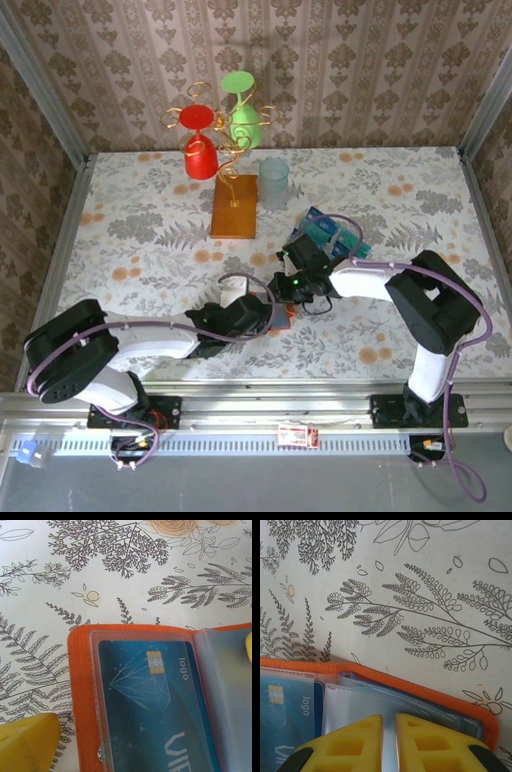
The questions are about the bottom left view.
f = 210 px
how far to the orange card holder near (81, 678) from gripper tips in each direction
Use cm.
left 3.1 centimeters, up 2.7 centimeters and back 0.5 centimeters
